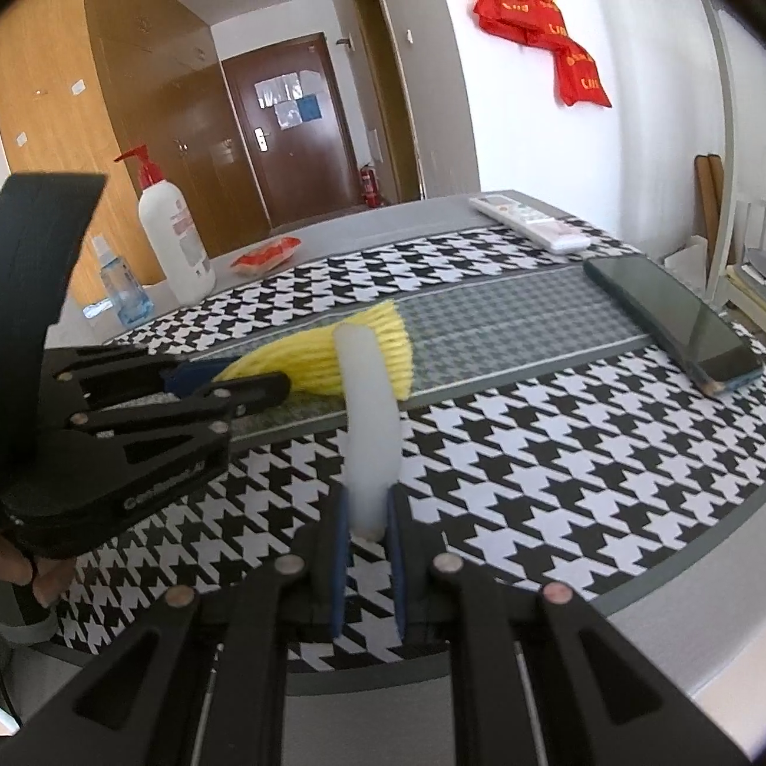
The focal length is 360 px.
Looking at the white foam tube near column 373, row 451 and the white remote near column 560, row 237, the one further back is the white remote.
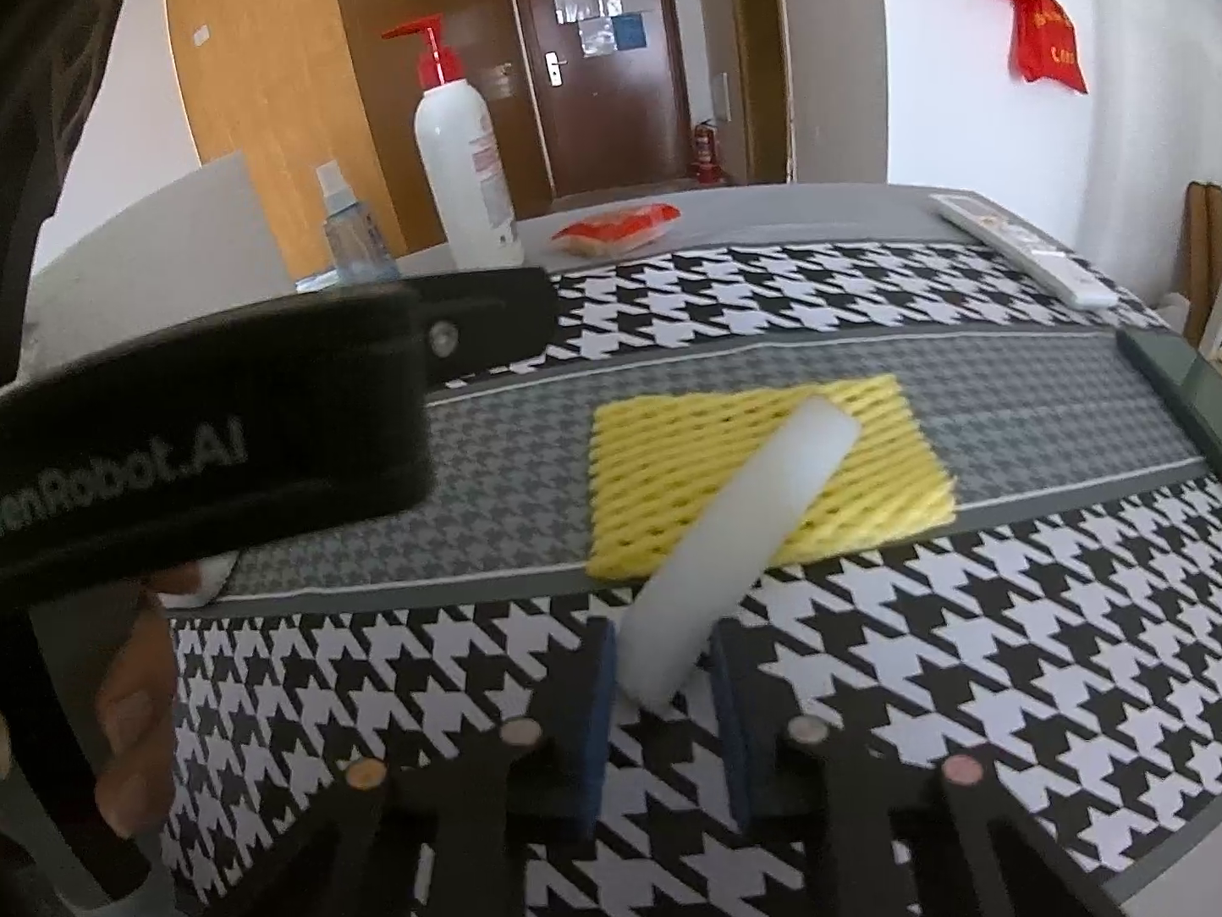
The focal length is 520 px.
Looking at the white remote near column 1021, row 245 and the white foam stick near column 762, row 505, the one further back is the white remote.
